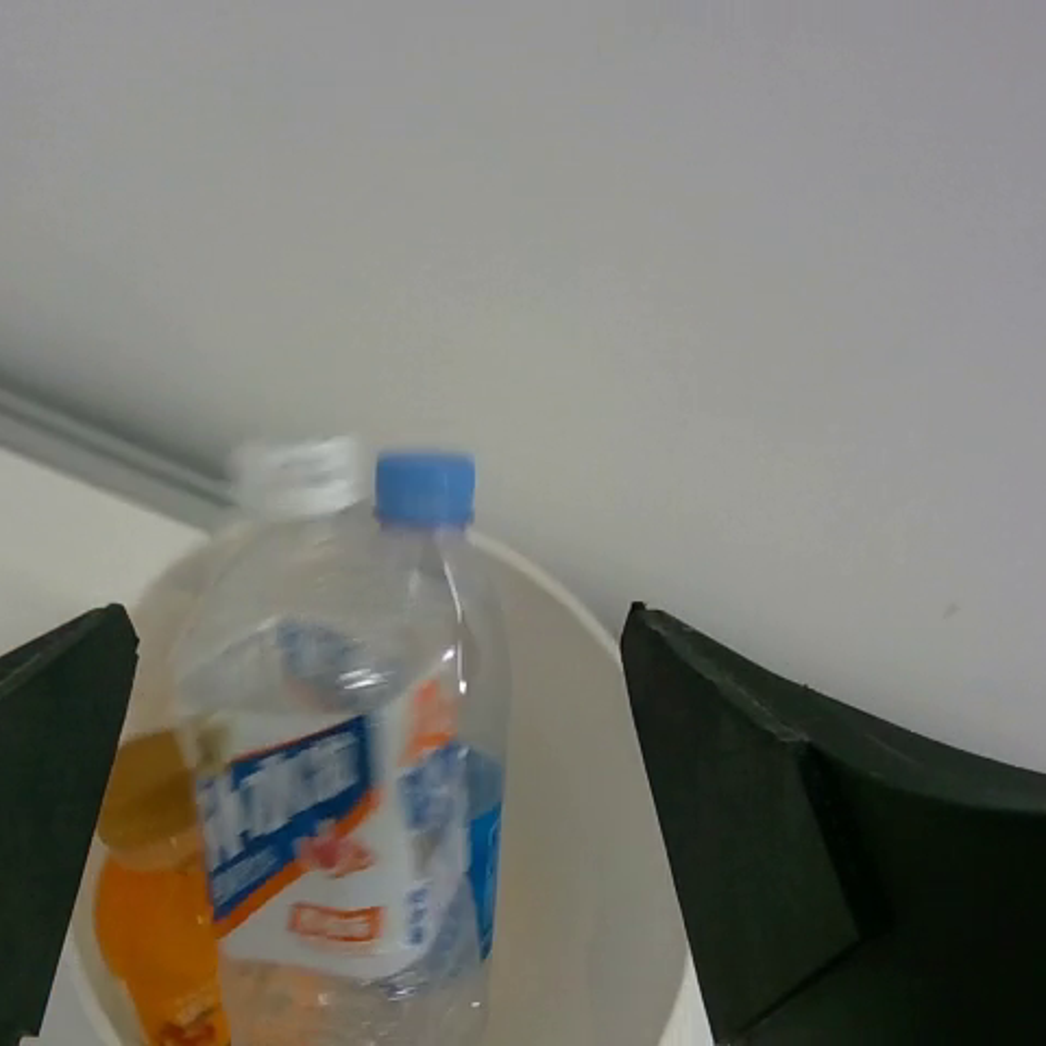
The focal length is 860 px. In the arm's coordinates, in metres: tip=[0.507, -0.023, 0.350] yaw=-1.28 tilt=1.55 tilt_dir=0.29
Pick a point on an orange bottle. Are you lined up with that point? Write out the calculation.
Orange bottle: at (157, 927)
Spot straight below the gripper: (249, 836)
Error right in the picture ~ -0.018 m
Error up in the picture ~ -0.020 m
Picture right, in the arm's axes = (cos(yaw), sin(yaw)) = (cos(-1.28), sin(-1.28)) = (0.287, -0.958)
Picture up, in the arm's axes = (-sin(yaw), cos(yaw)) = (0.958, 0.287)
Move = error right * picture right + error up * picture up = -0.018 * (0.287, -0.958) + (-0.020) * (0.958, 0.287) = (-0.024, 0.012) m
Target = tip + move = (0.507, -0.023) + (-0.024, 0.012) = (0.483, -0.011) m
Length of the move = sqrt((-0.024)**2 + 0.012**2) = 0.027 m
Lined up (within 0.02 m)? 0.027 >= 0.02, so no
